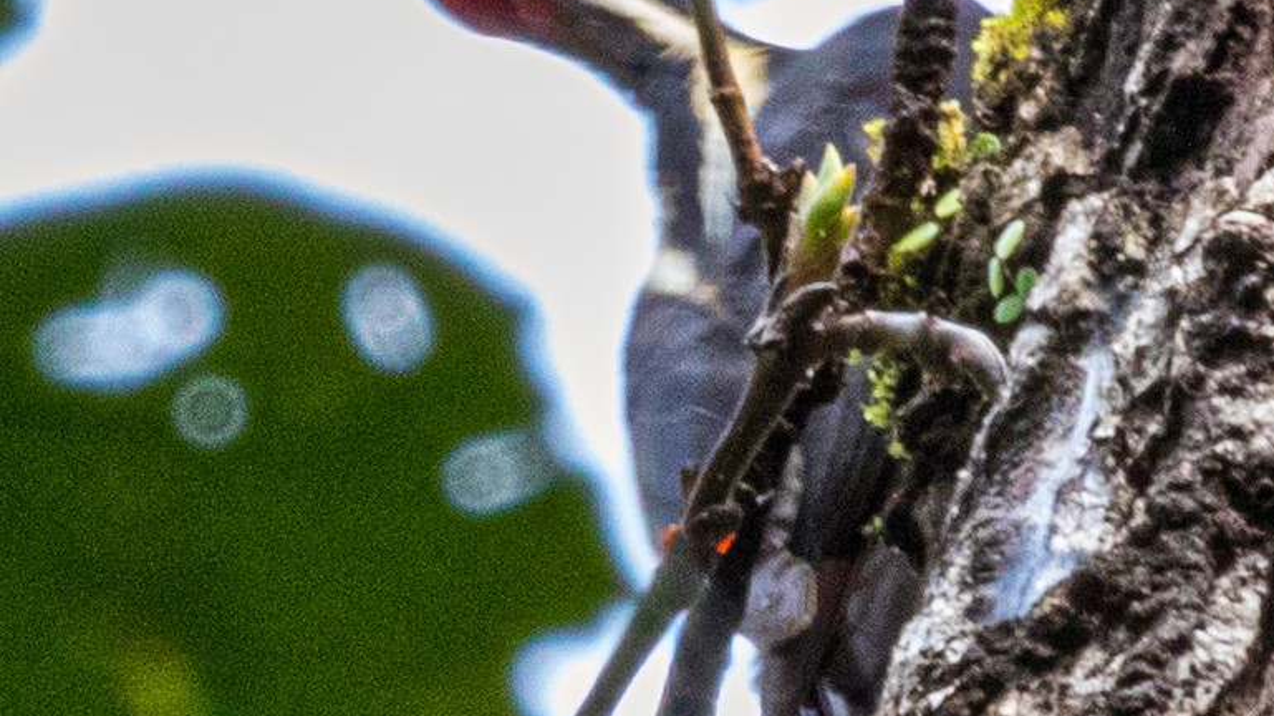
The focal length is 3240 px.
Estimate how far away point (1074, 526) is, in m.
0.634
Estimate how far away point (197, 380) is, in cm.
41.6
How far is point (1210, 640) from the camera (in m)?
0.609
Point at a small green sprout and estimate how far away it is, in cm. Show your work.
Location: (824, 217)
Edges: (810, 282), (835, 149)
Size in pixels = sqrt((835 - 810)**2 + (282 - 149)**2) = 135 px
True size ~ 3.4 cm
Depth = focal length * true size / size in pixels = 3240 * 3.4 / 135 = 81.6 cm
